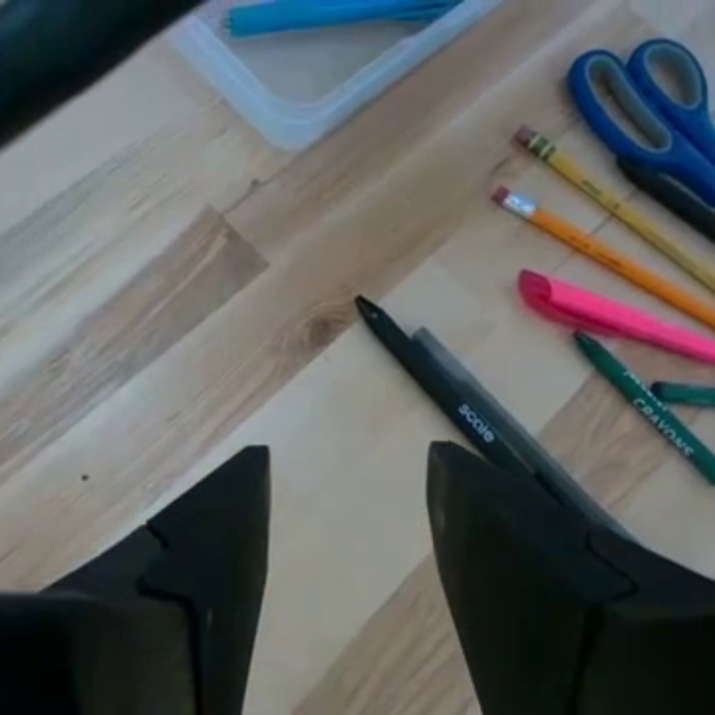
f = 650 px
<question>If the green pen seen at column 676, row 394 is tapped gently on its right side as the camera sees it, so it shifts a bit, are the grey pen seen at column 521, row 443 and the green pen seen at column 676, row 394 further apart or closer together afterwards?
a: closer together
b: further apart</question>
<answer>a: closer together</answer>
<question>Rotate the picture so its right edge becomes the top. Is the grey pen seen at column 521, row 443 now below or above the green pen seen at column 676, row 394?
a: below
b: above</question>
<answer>a: below</answer>
